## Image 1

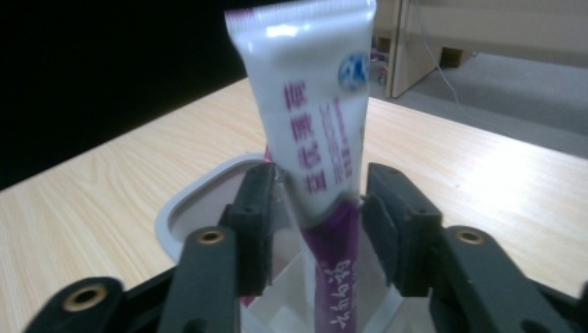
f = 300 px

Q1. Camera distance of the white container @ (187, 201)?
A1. ~16.0cm.

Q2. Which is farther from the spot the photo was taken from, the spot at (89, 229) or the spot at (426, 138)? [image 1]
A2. The spot at (426, 138).

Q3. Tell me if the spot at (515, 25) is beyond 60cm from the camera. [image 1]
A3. Yes.

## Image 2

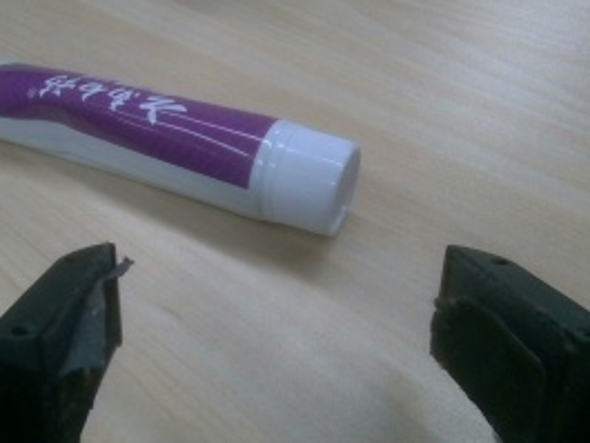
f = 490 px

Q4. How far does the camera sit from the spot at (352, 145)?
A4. ~13.2cm.

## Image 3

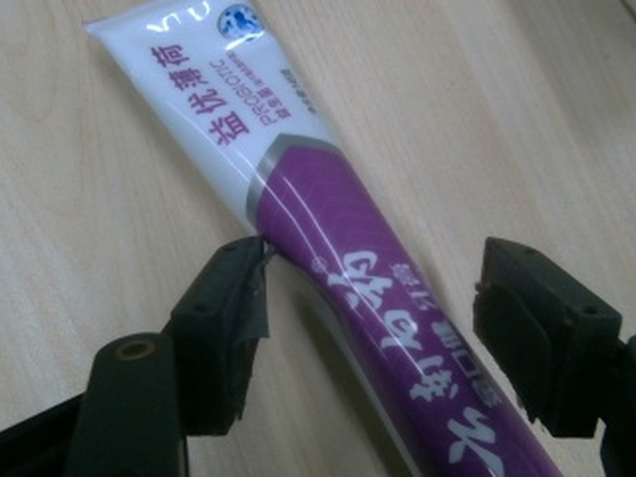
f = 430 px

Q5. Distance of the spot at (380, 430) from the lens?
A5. ~11.8cm.

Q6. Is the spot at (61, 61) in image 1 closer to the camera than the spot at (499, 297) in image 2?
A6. No.

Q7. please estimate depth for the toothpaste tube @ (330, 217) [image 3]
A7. ~9.6cm.

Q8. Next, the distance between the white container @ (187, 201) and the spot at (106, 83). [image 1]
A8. ~37.6cm.

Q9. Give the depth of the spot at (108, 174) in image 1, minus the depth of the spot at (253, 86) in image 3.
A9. 25.7cm.

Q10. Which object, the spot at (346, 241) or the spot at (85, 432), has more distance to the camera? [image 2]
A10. The spot at (346, 241).

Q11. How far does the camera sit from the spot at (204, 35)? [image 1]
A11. ~50.1cm.

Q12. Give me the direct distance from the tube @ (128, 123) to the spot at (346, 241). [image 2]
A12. ~7.6cm.

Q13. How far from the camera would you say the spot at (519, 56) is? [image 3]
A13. ~13.8cm.

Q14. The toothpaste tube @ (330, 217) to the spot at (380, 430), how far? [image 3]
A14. ~6.3cm.

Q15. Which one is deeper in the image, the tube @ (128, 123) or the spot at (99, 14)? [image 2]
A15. The spot at (99, 14).

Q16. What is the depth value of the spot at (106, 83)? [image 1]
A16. ~43.5cm.

